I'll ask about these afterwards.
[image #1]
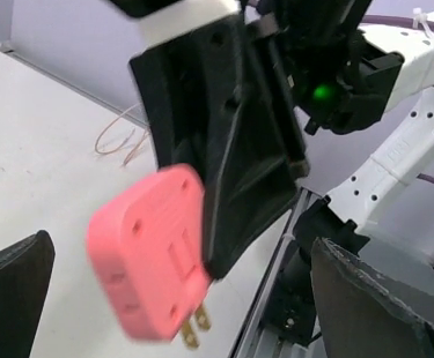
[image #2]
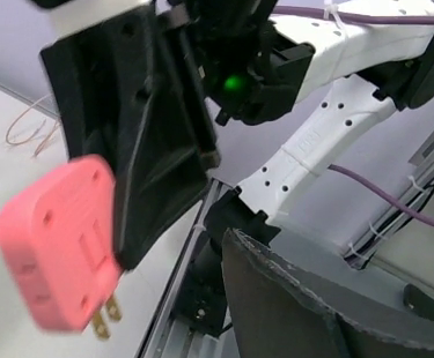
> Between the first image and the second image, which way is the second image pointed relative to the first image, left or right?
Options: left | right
right
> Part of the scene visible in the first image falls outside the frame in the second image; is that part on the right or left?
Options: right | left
left
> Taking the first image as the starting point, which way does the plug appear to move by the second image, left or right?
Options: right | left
left
